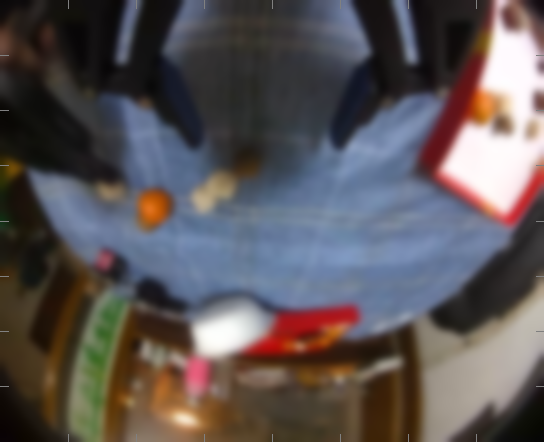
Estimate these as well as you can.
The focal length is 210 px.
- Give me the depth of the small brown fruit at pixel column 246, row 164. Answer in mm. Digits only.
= 150
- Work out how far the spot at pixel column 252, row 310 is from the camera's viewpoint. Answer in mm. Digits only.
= 270
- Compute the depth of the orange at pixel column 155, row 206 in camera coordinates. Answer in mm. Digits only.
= 171
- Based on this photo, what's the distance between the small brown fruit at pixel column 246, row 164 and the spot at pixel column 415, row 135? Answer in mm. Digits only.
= 137
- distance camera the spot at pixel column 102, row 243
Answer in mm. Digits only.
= 266
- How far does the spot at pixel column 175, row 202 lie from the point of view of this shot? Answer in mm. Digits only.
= 197
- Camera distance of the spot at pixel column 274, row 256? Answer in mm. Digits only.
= 239
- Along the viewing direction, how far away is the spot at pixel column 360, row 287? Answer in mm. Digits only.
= 289
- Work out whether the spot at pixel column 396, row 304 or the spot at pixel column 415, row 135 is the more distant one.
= spot at pixel column 396, row 304
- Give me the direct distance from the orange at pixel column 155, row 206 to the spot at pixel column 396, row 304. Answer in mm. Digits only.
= 457
